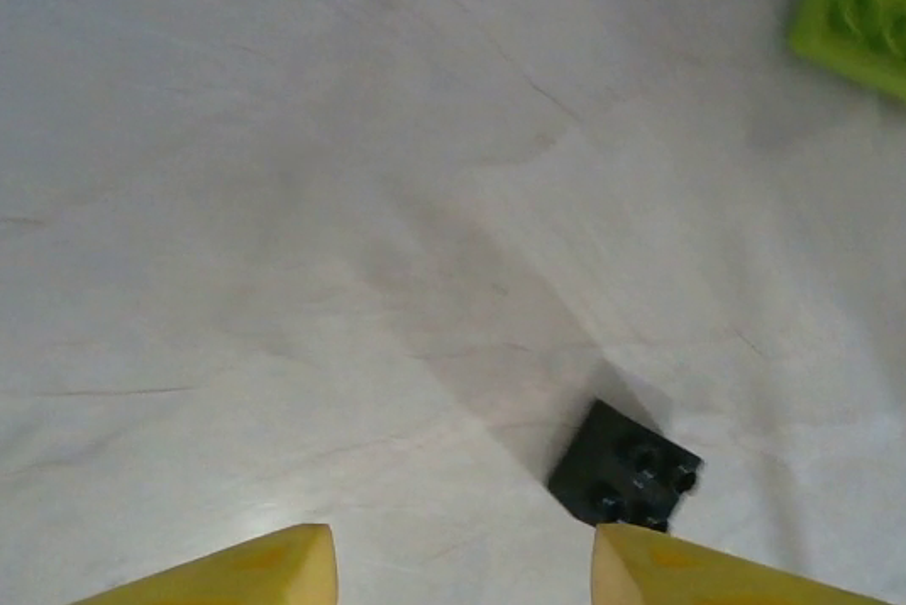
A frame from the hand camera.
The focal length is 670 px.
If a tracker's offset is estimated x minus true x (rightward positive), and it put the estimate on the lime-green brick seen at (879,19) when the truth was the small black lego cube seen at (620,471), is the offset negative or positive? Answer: positive
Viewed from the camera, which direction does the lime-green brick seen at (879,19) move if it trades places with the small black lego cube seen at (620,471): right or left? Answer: left
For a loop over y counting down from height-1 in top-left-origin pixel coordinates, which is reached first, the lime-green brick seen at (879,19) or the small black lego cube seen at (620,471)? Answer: the small black lego cube
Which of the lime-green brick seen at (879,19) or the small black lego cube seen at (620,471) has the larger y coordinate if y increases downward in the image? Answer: the small black lego cube
